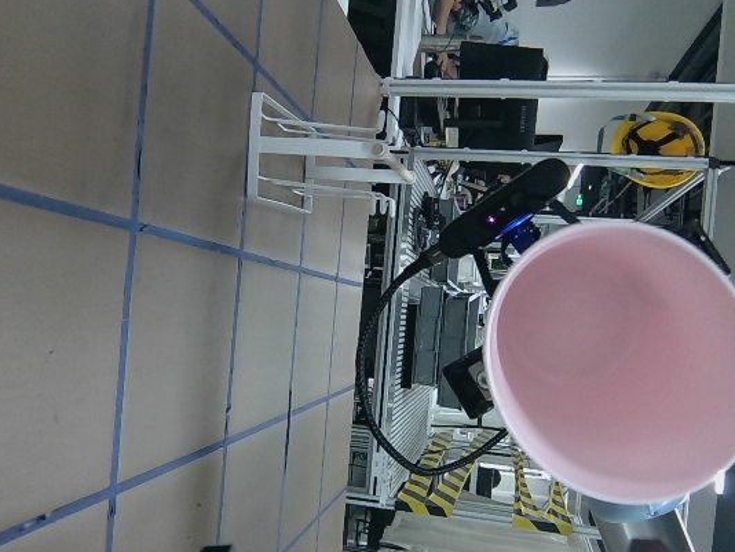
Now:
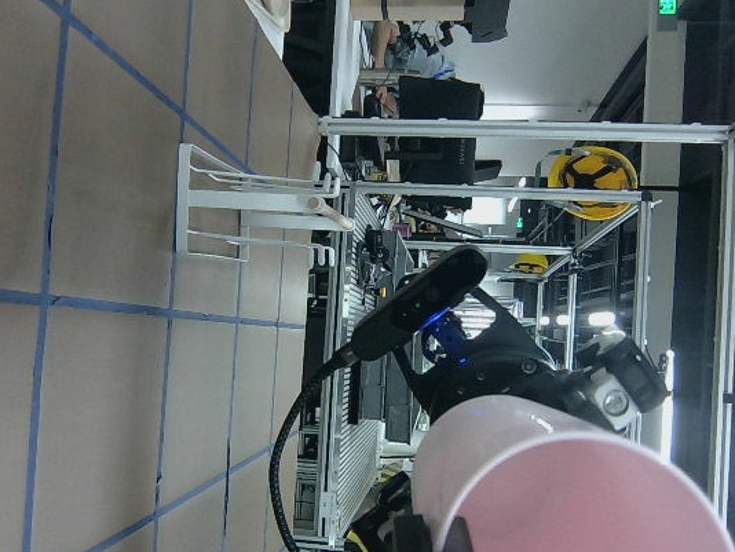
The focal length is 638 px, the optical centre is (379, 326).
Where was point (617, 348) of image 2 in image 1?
moved
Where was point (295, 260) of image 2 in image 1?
[355, 217]
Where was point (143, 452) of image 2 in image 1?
[215, 381]
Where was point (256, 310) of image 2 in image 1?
[318, 262]
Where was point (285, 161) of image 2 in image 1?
[348, 117]
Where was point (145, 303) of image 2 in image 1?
[219, 241]
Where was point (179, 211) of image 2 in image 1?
[251, 157]
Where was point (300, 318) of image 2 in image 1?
[358, 277]
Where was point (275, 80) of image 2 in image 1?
[341, 38]
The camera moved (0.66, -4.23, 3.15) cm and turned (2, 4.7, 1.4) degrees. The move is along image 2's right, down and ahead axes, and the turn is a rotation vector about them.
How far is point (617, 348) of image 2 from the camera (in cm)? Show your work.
Match in image 1: it moved, so can't triangulate
Estimated depth ≈ 24.9 cm
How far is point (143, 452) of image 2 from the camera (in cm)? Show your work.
Match in image 1: (215, 381)
Lens distortion: small
Without the rotation = (215, 381) rotated by (-2, -4.7, -1.4) degrees = (159, 410)
Shift in y = 410 - 452 = -42 px
Pixels from centre = 410 - 326 = 84 px
Depth = (focal length × move down - pixels from centre × move ahead) / shift = (638 × (-4.23) - 84 × 3.15) / (-42) = (-2698.74 - 264.6) / (-42) = -2963.34 / (-42) = 70.6 cm
